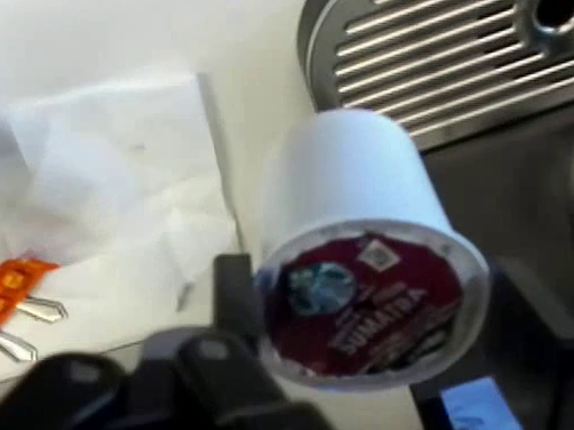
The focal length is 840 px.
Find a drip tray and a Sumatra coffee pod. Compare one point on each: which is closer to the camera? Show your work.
Drip tray: pixel (479, 18), depth ≈ 45.5 cm
Sumatra coffee pod: pixel (373, 281), depth ≈ 16.6 cm
Depths: 16.6 < 45.5
Closer: Sumatra coffee pod
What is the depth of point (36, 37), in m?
0.49
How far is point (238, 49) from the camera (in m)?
0.50
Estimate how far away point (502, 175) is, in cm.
46.1
